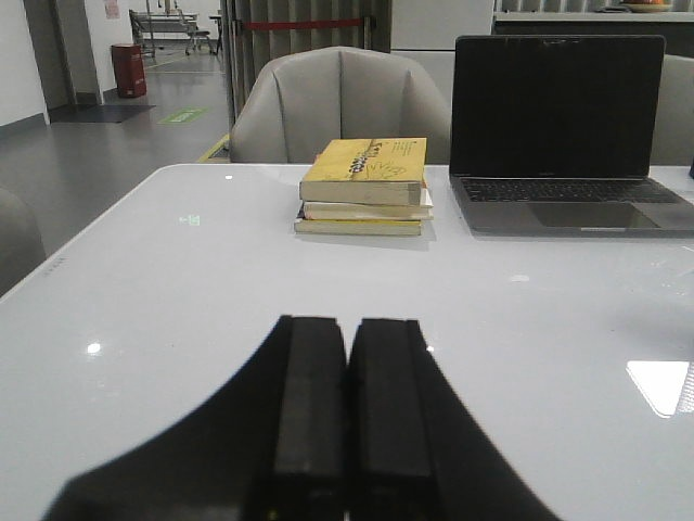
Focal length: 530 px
Question: Of the surface at x=656, y=455 and the surface at x=206, y=286, which lies nearer to the camera?
Answer: The surface at x=656, y=455

Question: Identify whichever of the surface at x=367, y=111 and the surface at x=531, y=431 lies farther from the camera.
Answer: The surface at x=367, y=111

Question: The surface at x=526, y=368: how much farther than the surface at x=358, y=471?
Answer: Approximately 33.8 cm

Question: What is the distance between the camera and the surface at x=23, y=333?
Answer: Approximately 45.5 cm

Question: how far between the surface at x=358, y=471 and the surface at x=656, y=455
Answer: Approximately 33.7 cm

Question: Any idea how far the surface at x=367, y=111 is from the surface at x=531, y=431?
Answer: Approximately 92.7 cm

